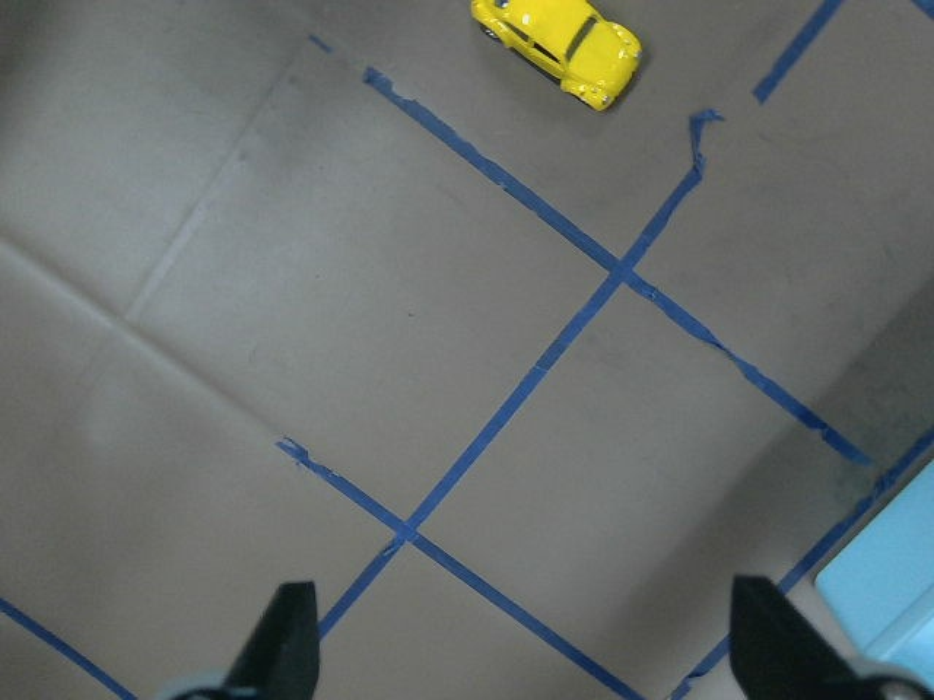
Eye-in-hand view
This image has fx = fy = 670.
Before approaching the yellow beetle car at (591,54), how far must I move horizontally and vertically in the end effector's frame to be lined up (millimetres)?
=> 59 millimetres to the right, 211 millimetres up.
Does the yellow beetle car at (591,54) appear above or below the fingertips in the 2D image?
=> Above.
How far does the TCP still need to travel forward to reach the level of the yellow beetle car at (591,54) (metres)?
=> 0.261 metres.
